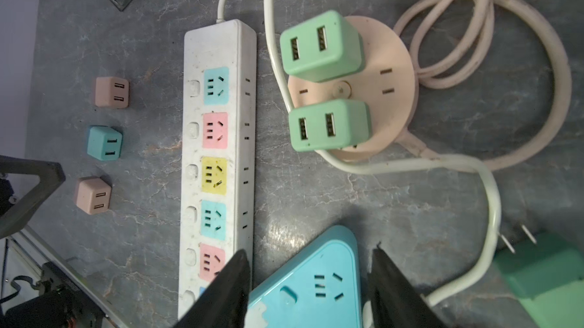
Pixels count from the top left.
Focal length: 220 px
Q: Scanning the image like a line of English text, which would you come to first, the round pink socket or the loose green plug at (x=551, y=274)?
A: The round pink socket.
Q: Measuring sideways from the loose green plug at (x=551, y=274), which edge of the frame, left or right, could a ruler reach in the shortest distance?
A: Right.
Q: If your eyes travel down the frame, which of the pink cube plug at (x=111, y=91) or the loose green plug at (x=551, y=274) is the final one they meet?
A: The loose green plug.
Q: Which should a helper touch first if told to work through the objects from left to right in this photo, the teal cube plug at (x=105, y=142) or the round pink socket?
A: The teal cube plug.
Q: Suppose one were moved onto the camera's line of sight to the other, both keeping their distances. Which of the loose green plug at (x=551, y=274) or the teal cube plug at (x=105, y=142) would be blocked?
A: The teal cube plug.
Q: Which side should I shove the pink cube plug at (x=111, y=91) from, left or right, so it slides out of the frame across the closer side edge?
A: Right.
